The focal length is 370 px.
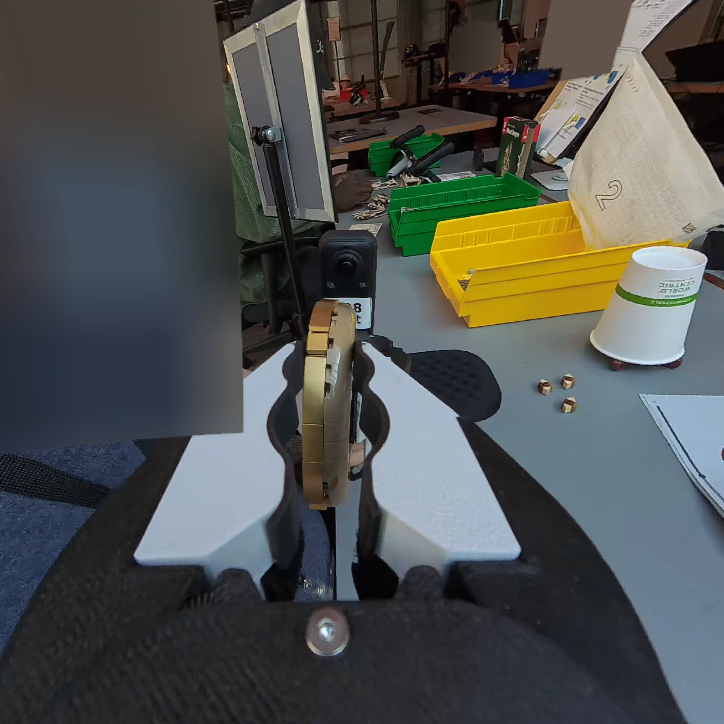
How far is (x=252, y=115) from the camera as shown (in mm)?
714

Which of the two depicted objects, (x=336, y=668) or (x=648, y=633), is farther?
(x=648, y=633)

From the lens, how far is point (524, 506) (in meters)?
0.073

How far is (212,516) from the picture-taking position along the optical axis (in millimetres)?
67

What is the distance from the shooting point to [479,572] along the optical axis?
0.201 feet

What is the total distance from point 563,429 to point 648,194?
35.7 centimetres

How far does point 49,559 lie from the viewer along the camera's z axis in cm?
14.2

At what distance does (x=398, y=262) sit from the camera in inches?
32.55

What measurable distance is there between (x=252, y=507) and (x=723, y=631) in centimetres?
35.7

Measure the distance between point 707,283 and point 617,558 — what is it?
1.716 ft

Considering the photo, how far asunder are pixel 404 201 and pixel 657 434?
0.772m

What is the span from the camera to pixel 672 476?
0.354 meters

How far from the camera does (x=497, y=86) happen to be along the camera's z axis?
3994 millimetres

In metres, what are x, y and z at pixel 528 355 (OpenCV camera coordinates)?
(0.218, -0.007, 0.517)

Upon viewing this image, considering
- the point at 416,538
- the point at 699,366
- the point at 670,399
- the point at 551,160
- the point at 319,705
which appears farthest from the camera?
the point at 551,160

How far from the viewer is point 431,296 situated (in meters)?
0.679

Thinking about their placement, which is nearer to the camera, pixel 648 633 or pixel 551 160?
pixel 648 633

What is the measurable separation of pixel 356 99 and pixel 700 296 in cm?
426.7

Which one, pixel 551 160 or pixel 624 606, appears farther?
pixel 551 160

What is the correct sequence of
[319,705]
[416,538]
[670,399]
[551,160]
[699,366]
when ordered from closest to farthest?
[319,705], [416,538], [670,399], [699,366], [551,160]

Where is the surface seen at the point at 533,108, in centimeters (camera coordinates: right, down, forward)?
(161.4, -242.9, 380.0)

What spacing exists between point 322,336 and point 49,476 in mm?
145

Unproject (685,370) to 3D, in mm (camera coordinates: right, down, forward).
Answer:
(372, 12, 463)
